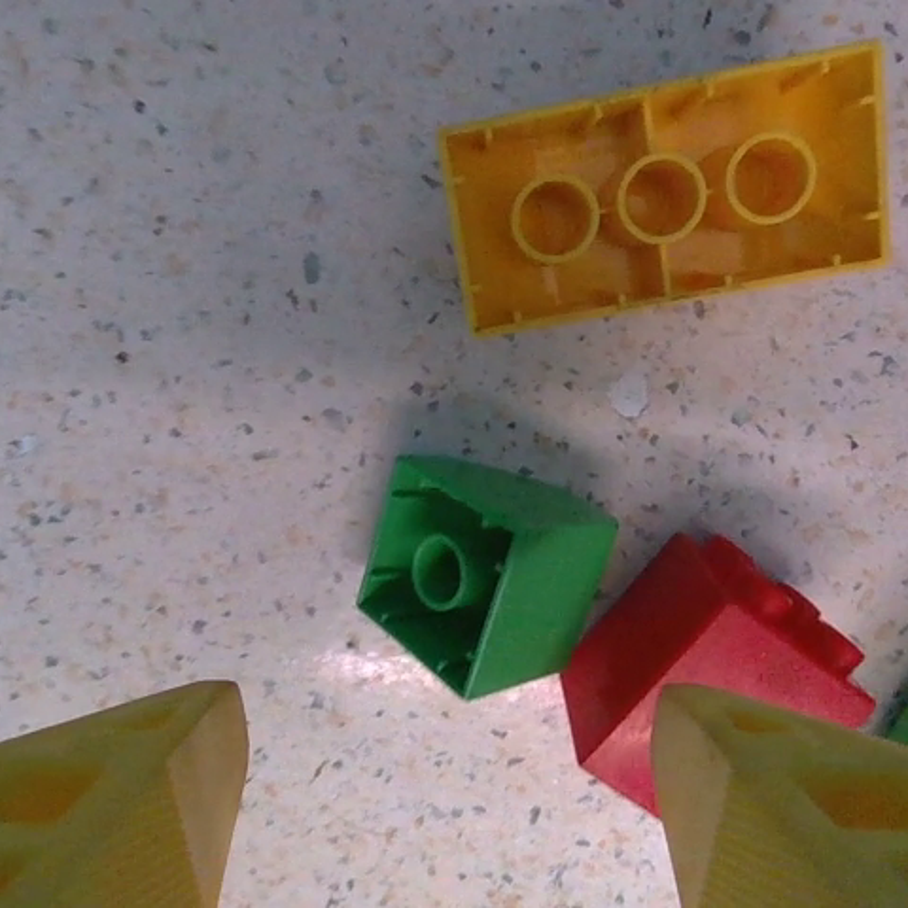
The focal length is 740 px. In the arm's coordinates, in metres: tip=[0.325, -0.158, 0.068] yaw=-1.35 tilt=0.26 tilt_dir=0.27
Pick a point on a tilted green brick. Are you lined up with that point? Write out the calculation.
Tilted green brick: at (483, 568)
Spot straight below the gripper: (449, 606)
Gap right in the picture ≈ 0.006 m
Gap up in the picture ≈ 0.009 m
Picture right, in the arm's axes = (cos(yaw), sin(yaw)) = (cos(-1.35), sin(-1.35)) = (0.219, -0.976)
Picture up, in the arm's axes = (-sin(yaw), cos(yaw)) = (0.976, 0.219)
Move = gap right × picture right + gap up × picture up = 0.006 × (0.219, -0.976) + 0.009 × (0.976, 0.219) = (0.010, -0.004) m
New position = tip + move = (0.325, -0.158) + (0.010, -0.004) = (0.335, -0.162) m
Distance to move = √(0.010² + (-0.004)²) = 0.011 m
Lined up (within 0.02 m)? 0.011 < 0.02, so yes
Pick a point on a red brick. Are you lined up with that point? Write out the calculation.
Red brick: at (704, 653)
Spot straight below the gripper: (449, 606)
Gap right in the picture ≈ 0.042 m
Gap up in the picture ≈ -0.002 m
Picture right, in the arm's axes = (cos(yaw), sin(yaw)) = (cos(-1.35), sin(-1.35)) = (0.219, -0.976)
Picture up, in the arm's axes = (-sin(yaw), cos(yaw)) = (0.976, 0.219)
Move = gap right × picture right + gap up × picture up = 0.042 × (0.219, -0.976) + (-0.002) × (0.976, 0.219) = (0.007, -0.041) m
New position = tip + move = (0.325, -0.158) + (0.007, -0.041) = (0.332, -0.199) m
Distance to move = √(0.007² + (-0.041)²) = 0.042 m
Lined up (within 0.02 m)? 0.042 ≥ 0.02, so no
